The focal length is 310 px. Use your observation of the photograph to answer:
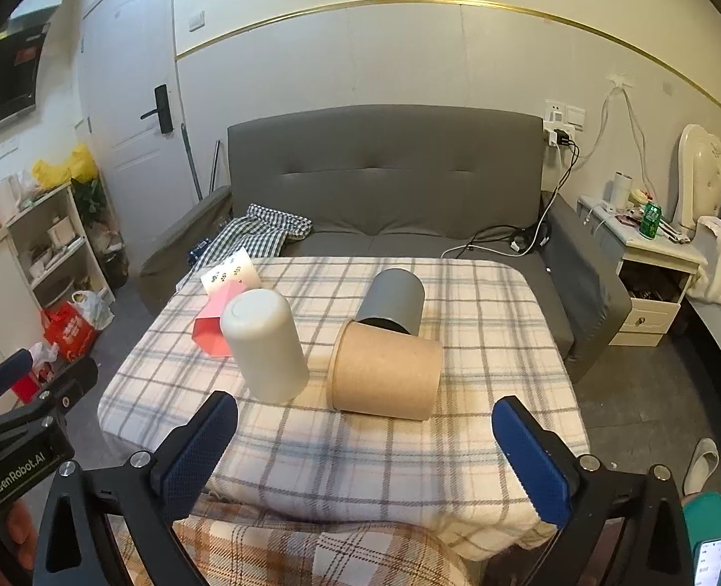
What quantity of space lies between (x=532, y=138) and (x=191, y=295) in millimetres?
1043

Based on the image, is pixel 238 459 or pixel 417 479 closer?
pixel 417 479

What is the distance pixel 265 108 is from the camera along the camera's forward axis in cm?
101.7

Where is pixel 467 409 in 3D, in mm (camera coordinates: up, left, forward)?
(-115, -105, 274)

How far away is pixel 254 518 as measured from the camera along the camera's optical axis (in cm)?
20.3

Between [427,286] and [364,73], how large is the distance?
34.92 inches

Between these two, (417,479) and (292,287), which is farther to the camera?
(292,287)

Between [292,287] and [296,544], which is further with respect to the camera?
[292,287]

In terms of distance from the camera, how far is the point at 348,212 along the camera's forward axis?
1059mm

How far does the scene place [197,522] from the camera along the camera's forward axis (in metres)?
0.166

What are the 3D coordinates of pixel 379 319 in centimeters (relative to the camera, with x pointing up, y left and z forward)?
(-2.5, -1.9, 29.3)

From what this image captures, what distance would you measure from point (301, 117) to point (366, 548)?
1136 millimetres

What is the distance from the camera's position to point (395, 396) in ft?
0.777

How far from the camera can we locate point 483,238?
96.3cm

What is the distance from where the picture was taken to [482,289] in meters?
0.431

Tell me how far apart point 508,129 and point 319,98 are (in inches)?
26.50

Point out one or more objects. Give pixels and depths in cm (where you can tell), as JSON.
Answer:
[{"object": "brown paper cup", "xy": [385, 372], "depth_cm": 23.6}, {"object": "grey cup", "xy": [392, 301], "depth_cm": 31.4}, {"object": "plaid-covered lap", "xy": [317, 569]}, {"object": "nightstand", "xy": [650, 271]}, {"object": "white patterned cup", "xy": [231, 272], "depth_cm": 41.9}, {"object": "pink hexagonal cup", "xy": [211, 332], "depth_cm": 33.3}]

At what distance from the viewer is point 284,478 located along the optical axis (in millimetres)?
225
